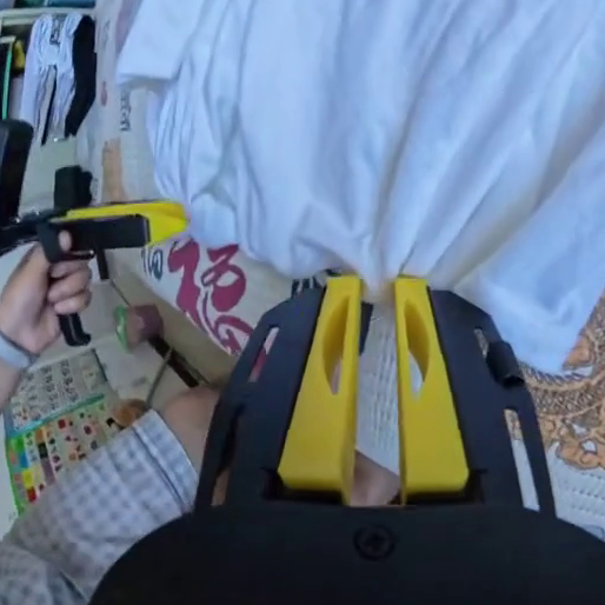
Checking pixel x=88, y=194 against pixel x=213, y=369, the farther from the camera turns out to be pixel x=213, y=369.
Of pixel x=166, y=499 and pixel x=579, y=451, the more distant from the viewpoint is pixel x=166, y=499.
From the lens, pixel x=231, y=127 is about 7 in away.
The range from the camera to pixel x=150, y=384 is 64 in.
Pixel x=105, y=332 sits 78 in from the camera.
